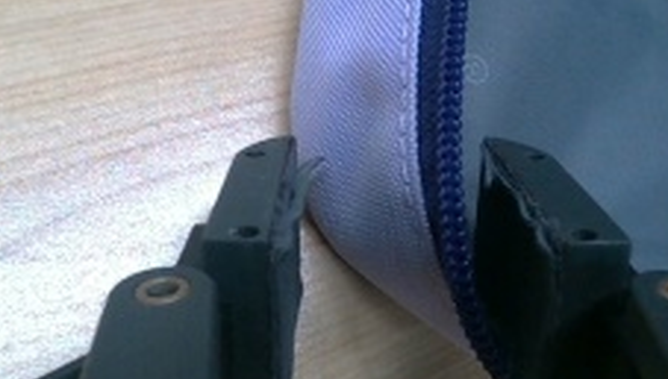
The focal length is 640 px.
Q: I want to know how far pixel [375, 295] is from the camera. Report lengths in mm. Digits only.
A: 111
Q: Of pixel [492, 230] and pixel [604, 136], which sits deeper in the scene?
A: pixel [604, 136]
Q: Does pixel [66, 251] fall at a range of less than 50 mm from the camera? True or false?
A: false
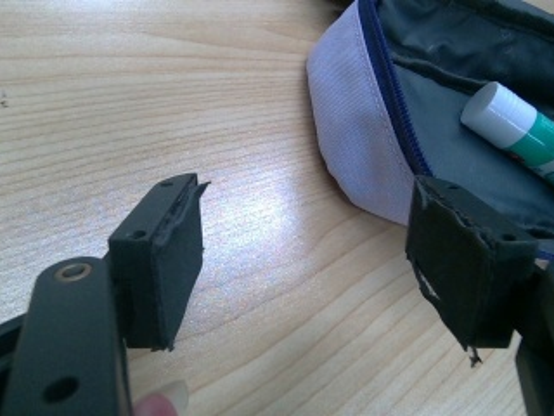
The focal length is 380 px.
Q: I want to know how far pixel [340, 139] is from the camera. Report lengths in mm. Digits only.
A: 147
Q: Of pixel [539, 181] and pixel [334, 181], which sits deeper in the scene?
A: pixel [539, 181]
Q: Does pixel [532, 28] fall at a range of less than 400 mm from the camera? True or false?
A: true
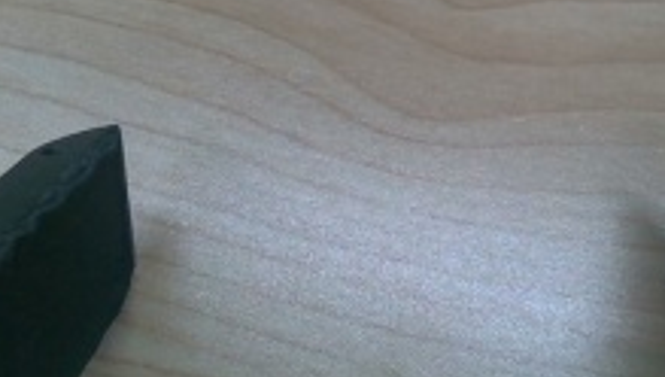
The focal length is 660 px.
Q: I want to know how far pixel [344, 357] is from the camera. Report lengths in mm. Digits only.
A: 99
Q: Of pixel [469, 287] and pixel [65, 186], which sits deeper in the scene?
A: pixel [469, 287]
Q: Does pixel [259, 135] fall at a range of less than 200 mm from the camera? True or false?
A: true
